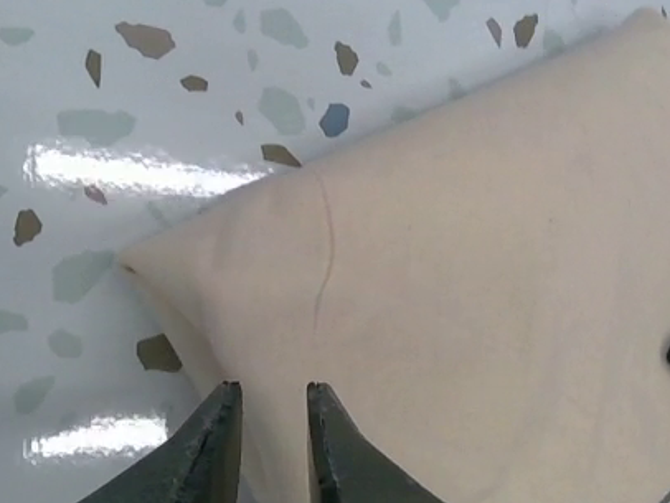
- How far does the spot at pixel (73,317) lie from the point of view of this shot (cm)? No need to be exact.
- Around 22 centimetres
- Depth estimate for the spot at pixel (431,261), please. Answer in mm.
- Around 226 millimetres
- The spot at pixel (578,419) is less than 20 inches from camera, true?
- Yes
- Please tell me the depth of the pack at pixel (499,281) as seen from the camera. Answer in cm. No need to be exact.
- Around 24 centimetres
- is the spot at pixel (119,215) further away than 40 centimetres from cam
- No
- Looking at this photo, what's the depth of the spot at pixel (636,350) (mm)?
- Around 288 millimetres
